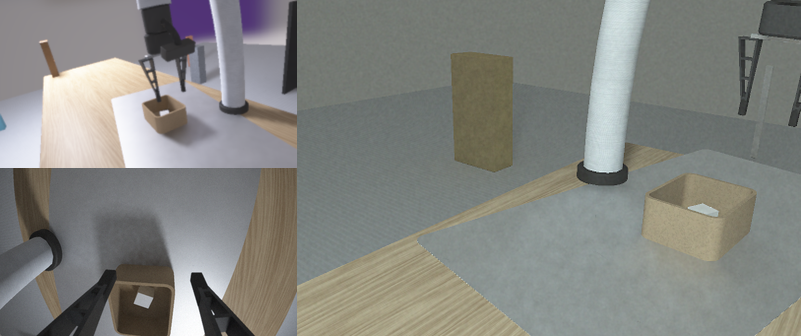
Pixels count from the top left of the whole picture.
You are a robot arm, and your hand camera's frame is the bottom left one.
| the block @ column 144, row 296 observed depth | 27.2 cm |
| farther of the bin @ column 138, row 315 and pixel column 164, row 252 | the bin @ column 138, row 315 |
| viewer distance to pixel column 160, row 327 | 30.0 cm |
